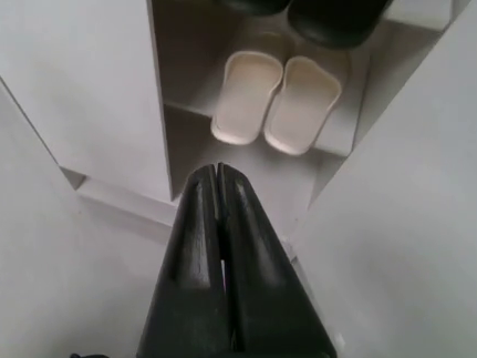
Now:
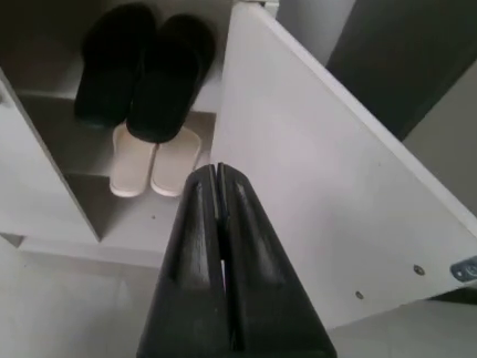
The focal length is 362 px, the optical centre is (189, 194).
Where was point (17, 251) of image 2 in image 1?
[75, 193]
